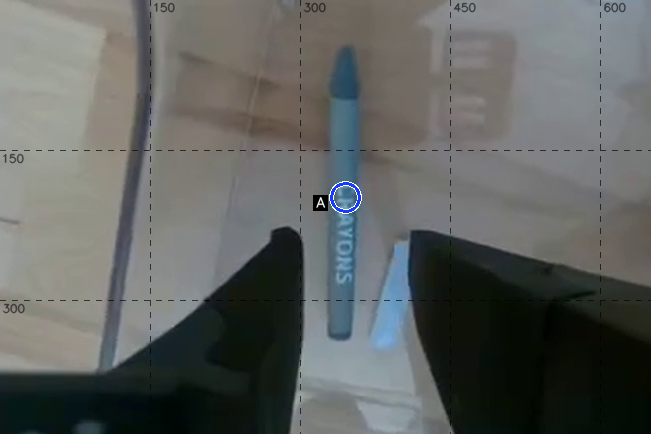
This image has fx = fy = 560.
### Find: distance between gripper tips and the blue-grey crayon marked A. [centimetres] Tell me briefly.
Something like 4.8 centimeters.

